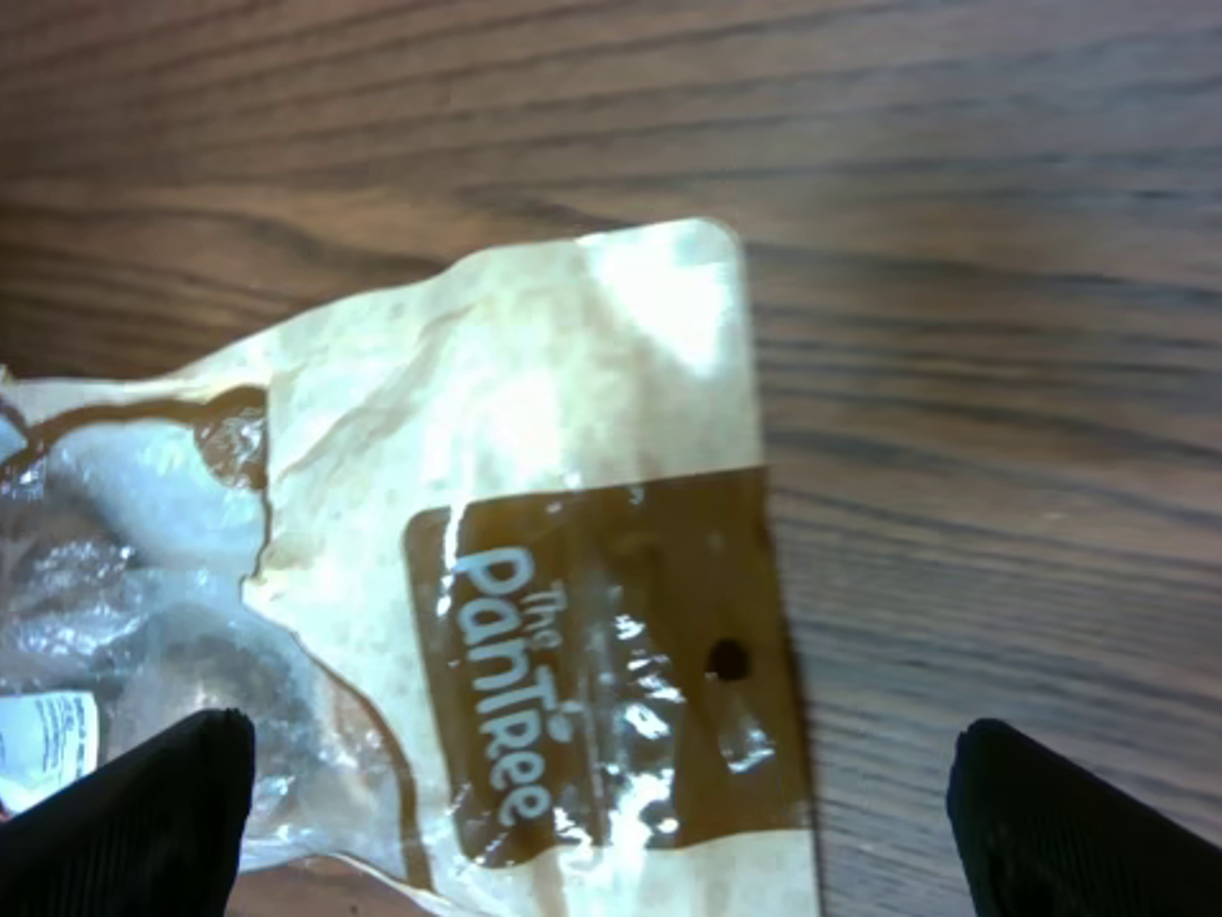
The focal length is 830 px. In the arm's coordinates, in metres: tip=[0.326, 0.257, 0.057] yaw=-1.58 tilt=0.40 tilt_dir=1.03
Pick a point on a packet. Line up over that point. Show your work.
Packet: at (390, 533)
Spot straight below the gripper: (722, 575)
Error right in the picture ≈ -0.063 m
Error up in the picture ≈ 0.004 m
Picture right, in the arm's axes = (cos(yaw), sin(yaw)) = (cos(-1.58), sin(-1.58)) = (-0.009, -1.000)
Picture up, in the arm's axes = (-sin(yaw), cos(yaw)) = (1.000, -0.009)
Move = error right * picture right + error up * picture up = -0.063 * (-0.009, -1.000) + 0.004 * (1.000, -0.009) = (0.005, 0.063) m
New position = tip + move = (0.326, 0.257) + (0.005, 0.063) = (0.331, 0.320) m
Length of the move = sqrt(0.005^2 + 0.063^2) = 0.063 m
Lined up before moving (within 0.02 m)? 0.063 >= 0.02, so no
